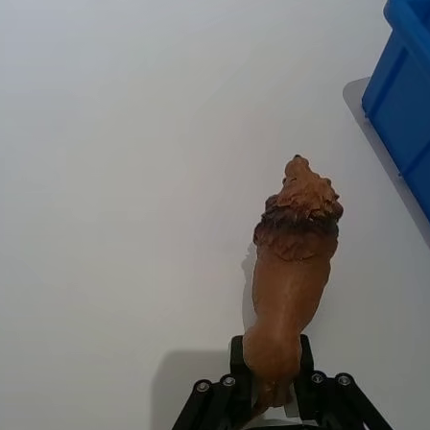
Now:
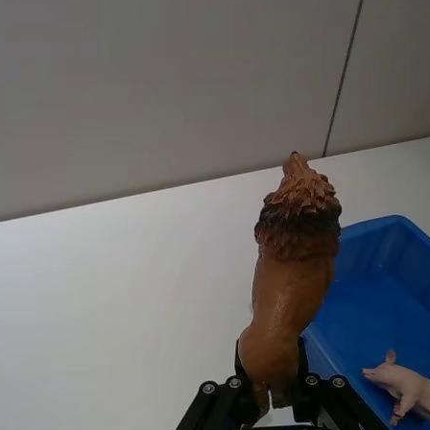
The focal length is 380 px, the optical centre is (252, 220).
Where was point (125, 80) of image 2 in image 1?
out of view
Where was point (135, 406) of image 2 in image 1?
[175, 198]
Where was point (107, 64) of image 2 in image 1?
out of view
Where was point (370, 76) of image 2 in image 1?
out of view
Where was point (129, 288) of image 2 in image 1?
[168, 44]
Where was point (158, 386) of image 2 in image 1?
[208, 177]
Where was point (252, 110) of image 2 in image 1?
out of view
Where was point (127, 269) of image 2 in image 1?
[166, 18]
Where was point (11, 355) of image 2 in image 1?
[1, 110]
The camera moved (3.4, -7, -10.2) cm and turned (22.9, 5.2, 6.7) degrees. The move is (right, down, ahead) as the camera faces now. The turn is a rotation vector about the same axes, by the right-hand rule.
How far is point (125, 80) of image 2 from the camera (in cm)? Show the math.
In image 1: out of view, so can't triangulate
Depth ≈ 40.7 cm
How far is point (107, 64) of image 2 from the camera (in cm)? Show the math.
In image 1: out of view, so can't triangulate
Depth ≈ 38.8 cm
